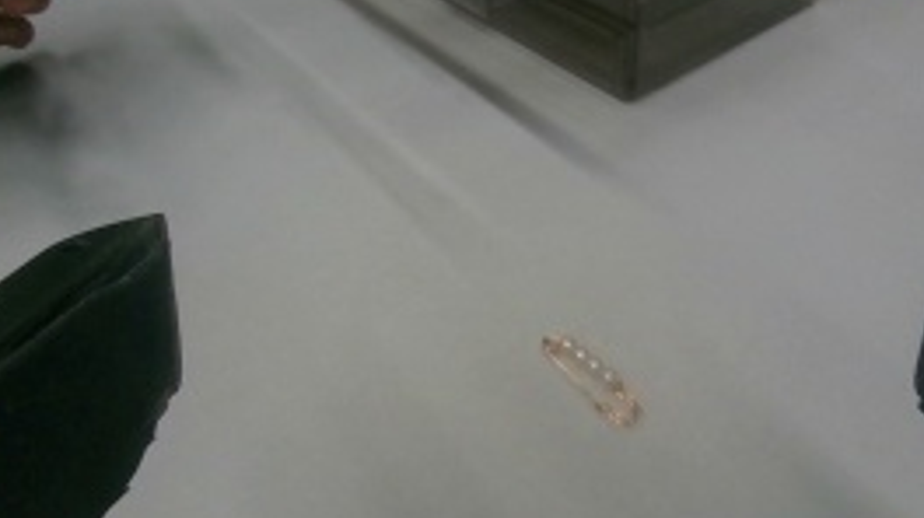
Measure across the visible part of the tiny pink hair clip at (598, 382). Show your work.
Actual size ≈ 3.6 cm
Endpoints: (553, 338), (635, 419)
Size in the image = sqrt((635 - 553)^2 + (419 - 338)^2) = 115 px
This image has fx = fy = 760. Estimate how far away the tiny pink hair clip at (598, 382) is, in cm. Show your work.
Depth = focal length * actual size / size in the image = 760 * 3.6 / 115 = 23.8 cm
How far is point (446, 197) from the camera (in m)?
0.301
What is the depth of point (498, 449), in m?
0.216
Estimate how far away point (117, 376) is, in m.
0.073
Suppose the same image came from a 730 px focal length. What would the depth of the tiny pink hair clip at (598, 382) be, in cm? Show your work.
Depth = focal length * actual size / size in the image = 730 * 3.6 / 115 = 22.9 cm
